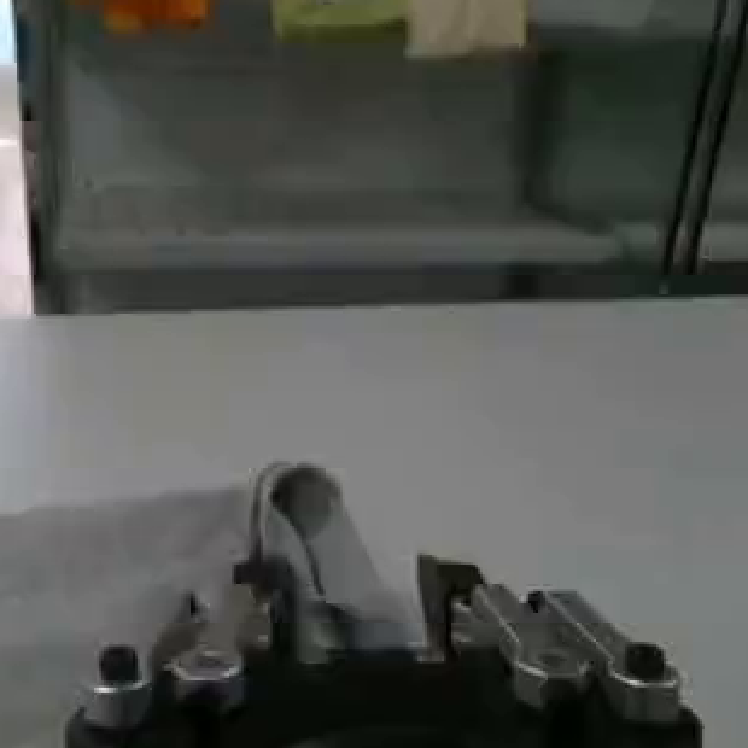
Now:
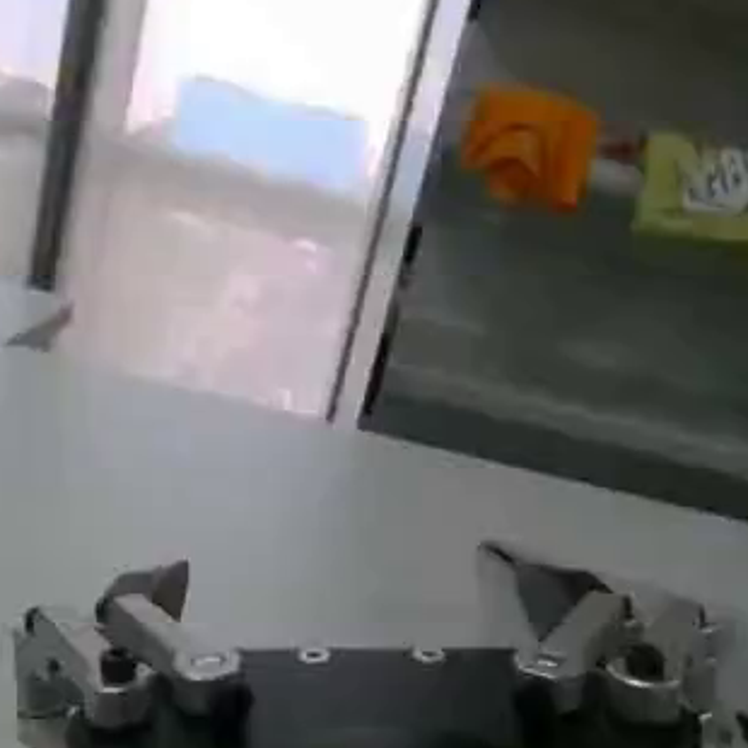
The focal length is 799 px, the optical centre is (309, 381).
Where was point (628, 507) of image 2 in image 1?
[238, 324]
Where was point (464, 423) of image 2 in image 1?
[191, 280]
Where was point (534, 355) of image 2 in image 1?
[240, 193]
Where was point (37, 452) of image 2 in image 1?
out of view
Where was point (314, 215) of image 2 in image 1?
out of view
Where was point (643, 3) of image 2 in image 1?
out of view
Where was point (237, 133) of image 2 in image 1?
out of view
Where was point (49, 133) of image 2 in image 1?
out of view
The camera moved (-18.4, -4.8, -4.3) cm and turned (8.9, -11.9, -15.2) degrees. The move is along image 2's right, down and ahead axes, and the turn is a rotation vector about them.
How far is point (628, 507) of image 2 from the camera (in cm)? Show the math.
In image 1: (238, 324)
Lens distortion: small
With the camera's turn undone = (238, 324) rotated by (-8.9, 11.9, 15.2) degrees = (404, 453)
Parallax in x = 404 - 628 = -224 px
Pixels from centre = 404 - 309 = 95 px
Depth = (focal length * move right - pixels from centre * move ahead) / parallax = (799 * (-18.4) - 95 * (-4.3)) / (-224) = (-14701.6 - (-408.5)) / (-224) = -14293.1 / (-224) = 63.8 cm
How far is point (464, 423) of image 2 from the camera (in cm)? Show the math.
In image 1: (191, 280)
Lens distortion: small
With the camera's turn undone = (191, 280) rotated by (-8.9, 11.9, 15.2) degrees = (370, 399)
Parallax in x = 370 - 464 = -94 px
Pixels from centre = 370 - 309 = 61 px
Depth = (focal length * move right - pixels from centre * move ahead) / parallax = (799 * (-18.4) - 61 * (-4.3)) / (-94) = (-14701.6 - (-262.3)) / (-94) = -14439.3 / (-94) = 153.6 cm
